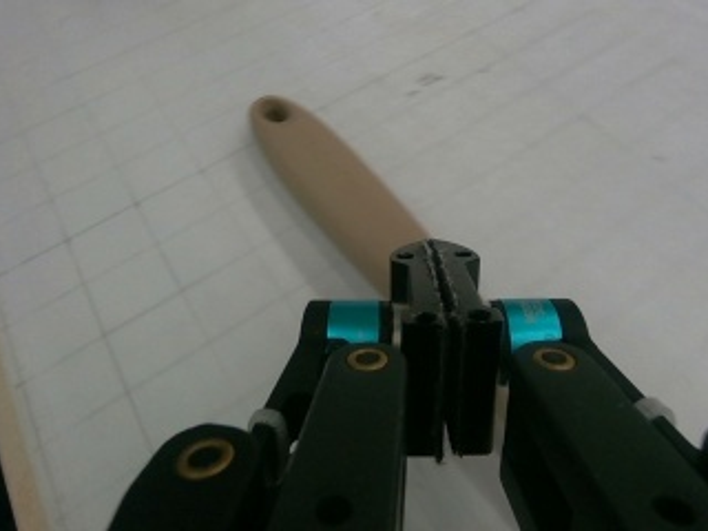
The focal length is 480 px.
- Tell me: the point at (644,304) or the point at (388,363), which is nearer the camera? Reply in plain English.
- The point at (388,363) is nearer.
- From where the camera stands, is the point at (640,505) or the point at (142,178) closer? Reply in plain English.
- Closer: the point at (640,505)
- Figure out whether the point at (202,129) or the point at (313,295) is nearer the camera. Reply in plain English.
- The point at (313,295) is nearer the lens.
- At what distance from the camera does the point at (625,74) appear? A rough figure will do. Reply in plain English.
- Looks like 17 cm.
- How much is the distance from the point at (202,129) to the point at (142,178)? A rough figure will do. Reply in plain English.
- Close to 3 cm.
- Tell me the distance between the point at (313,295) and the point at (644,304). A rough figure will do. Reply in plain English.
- Straight line: 9 cm.
